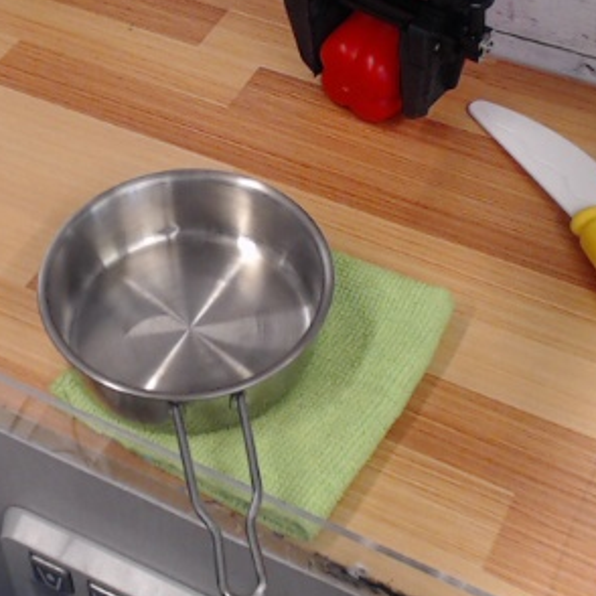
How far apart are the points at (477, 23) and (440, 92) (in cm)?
5.1
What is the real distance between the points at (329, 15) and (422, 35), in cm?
6.3
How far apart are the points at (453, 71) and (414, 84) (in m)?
0.025
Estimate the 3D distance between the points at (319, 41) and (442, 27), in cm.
7.1
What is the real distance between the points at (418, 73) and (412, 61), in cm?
0.6
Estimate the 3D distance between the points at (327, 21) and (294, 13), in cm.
1.7
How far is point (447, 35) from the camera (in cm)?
45.5
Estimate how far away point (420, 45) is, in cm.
45.7
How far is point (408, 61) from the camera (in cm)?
46.8
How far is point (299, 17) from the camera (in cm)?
49.7
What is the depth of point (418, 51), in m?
0.460
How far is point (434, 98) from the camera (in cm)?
47.7
